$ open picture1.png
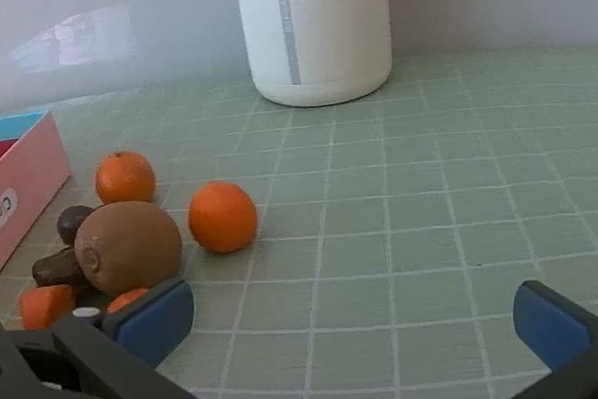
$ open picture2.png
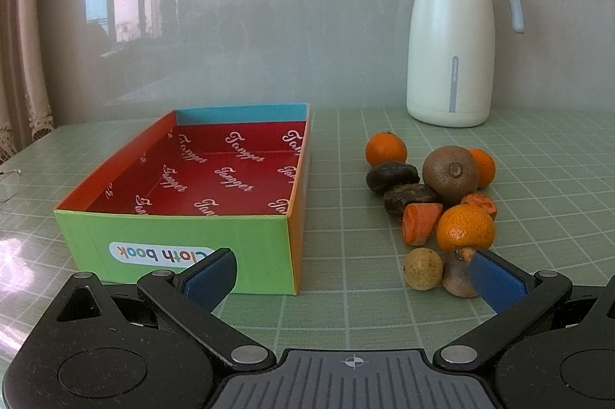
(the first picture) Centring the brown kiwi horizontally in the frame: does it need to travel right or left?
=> right
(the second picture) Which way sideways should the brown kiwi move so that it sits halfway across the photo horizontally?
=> left
